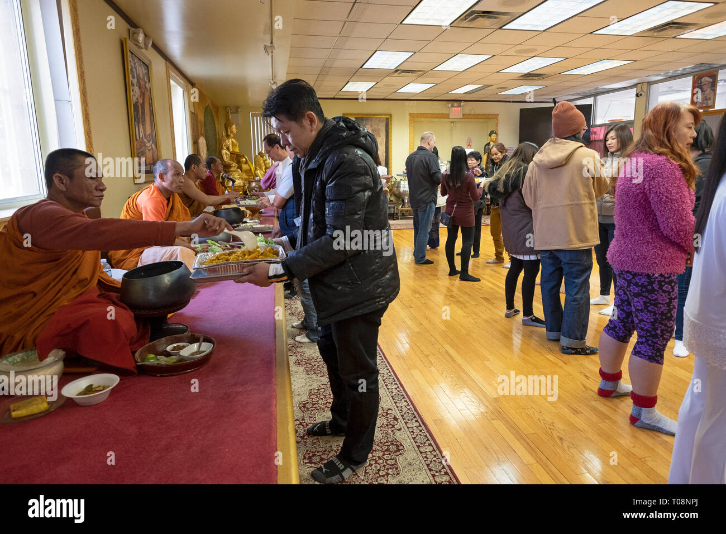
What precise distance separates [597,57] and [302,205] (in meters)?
7.76

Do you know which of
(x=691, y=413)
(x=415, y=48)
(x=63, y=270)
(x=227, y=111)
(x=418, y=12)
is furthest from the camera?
(x=227, y=111)

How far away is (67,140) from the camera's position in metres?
3.08

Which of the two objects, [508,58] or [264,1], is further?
[508,58]

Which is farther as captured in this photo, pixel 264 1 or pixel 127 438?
pixel 264 1

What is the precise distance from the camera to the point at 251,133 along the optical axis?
1206cm

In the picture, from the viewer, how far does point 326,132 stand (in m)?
1.62

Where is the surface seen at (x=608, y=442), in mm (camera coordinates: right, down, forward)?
(1126, 806, 2090)

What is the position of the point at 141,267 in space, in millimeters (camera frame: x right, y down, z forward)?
(-966, 1, 1983)

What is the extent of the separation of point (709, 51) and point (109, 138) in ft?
28.4

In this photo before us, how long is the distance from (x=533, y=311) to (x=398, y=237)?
13.7 ft

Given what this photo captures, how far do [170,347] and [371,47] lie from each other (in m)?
6.17

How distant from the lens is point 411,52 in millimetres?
7125

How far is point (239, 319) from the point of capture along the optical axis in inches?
90.7

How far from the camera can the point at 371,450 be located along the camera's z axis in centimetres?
192

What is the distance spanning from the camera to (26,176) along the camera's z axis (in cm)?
283

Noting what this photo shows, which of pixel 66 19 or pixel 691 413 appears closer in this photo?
pixel 691 413

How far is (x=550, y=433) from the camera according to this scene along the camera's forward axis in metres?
2.17

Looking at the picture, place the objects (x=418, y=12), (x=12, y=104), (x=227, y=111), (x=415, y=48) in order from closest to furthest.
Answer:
(x=12, y=104)
(x=418, y=12)
(x=415, y=48)
(x=227, y=111)

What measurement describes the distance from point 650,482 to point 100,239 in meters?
2.29

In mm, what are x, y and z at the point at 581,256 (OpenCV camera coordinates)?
(1390, -66, 2904)

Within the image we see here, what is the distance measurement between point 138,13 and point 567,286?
163 inches

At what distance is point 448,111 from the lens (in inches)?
505
